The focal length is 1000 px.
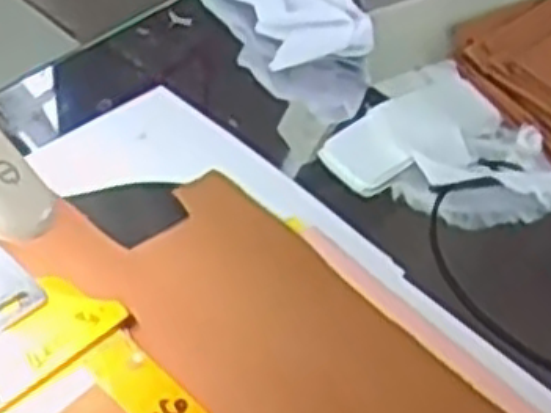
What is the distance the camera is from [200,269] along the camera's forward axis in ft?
1.566

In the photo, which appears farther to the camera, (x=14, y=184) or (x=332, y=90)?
(x=332, y=90)

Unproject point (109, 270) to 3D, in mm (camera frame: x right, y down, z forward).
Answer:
(-78, 30, 466)

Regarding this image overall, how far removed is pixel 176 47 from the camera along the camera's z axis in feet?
1.900

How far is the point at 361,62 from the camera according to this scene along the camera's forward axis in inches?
23.14

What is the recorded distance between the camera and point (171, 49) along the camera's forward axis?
57.7cm

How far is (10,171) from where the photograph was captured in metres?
0.314

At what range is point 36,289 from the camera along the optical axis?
43.3cm

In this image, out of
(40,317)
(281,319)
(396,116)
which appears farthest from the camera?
(396,116)

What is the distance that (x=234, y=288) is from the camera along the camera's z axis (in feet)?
1.552

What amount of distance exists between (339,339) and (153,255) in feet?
0.316

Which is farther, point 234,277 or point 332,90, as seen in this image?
point 332,90

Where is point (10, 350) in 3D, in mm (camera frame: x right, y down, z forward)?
(-111, 61, 414)

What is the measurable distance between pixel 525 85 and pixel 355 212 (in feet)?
0.426

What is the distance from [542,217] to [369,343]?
0.125 m

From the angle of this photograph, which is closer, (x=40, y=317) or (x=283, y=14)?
(x=40, y=317)

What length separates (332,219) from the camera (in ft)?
1.634

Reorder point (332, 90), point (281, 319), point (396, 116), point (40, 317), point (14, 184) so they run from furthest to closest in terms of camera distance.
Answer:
point (332, 90) > point (396, 116) > point (281, 319) > point (40, 317) > point (14, 184)

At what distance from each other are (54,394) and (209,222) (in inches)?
4.88

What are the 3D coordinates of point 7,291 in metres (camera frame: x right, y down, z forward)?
(-0.117, 0.037, 0.430)

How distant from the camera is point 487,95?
0.576m

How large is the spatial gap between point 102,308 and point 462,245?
0.207 m

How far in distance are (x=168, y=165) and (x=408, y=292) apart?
140 mm
